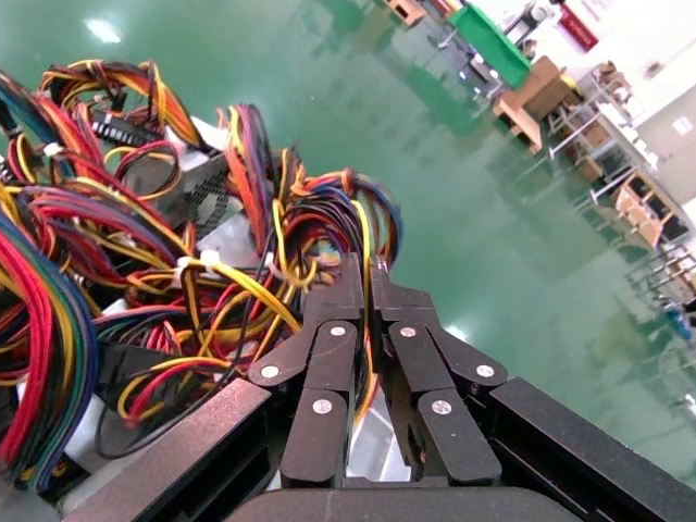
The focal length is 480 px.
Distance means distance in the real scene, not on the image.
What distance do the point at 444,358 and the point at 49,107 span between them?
276mm

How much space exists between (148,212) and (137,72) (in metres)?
0.178

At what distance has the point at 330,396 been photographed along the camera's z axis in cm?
9.2

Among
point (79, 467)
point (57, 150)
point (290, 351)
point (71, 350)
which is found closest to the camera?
point (290, 351)

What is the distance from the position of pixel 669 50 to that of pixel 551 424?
318.77 inches

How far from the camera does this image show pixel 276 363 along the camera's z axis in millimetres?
104

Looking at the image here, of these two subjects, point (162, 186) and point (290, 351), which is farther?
point (162, 186)

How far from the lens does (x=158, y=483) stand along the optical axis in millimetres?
73

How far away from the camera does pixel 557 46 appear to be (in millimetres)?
6709

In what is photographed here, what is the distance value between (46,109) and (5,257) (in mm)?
140

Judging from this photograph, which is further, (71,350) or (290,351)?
(71,350)

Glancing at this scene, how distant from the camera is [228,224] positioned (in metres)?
0.395

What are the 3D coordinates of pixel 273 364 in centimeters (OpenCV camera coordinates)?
(-1.6, 2.3, 10.3)

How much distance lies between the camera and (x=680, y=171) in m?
6.511

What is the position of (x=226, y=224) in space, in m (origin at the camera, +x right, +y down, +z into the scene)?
(-0.102, -0.030, 0.394)

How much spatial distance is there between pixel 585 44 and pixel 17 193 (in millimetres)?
7798

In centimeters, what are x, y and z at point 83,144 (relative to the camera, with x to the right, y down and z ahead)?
(-15.6, -6.9, 27.4)

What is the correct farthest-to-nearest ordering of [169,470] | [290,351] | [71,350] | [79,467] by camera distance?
[79,467] > [71,350] > [290,351] > [169,470]

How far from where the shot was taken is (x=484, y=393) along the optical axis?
0.320 feet

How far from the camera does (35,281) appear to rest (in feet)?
0.556

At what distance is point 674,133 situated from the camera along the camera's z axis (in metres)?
6.504

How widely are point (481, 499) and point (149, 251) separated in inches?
9.12

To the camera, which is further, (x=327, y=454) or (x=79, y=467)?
(x=79, y=467)
